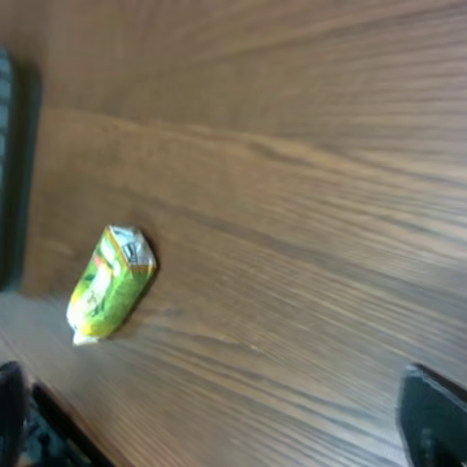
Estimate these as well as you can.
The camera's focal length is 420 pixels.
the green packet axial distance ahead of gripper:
266 mm
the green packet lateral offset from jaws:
left 84 mm
